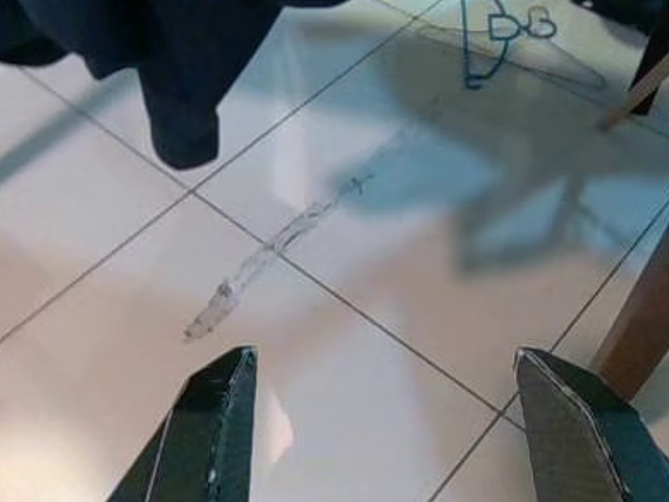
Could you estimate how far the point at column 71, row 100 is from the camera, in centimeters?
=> 117.6 centimeters.
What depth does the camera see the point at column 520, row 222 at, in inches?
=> 37.3 inches.
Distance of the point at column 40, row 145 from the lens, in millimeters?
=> 1117 millimeters.
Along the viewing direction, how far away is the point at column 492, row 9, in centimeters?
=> 123.0 centimeters.
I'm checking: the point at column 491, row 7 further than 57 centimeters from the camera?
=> Yes.
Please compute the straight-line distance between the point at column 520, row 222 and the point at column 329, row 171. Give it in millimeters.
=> 284 millimeters.
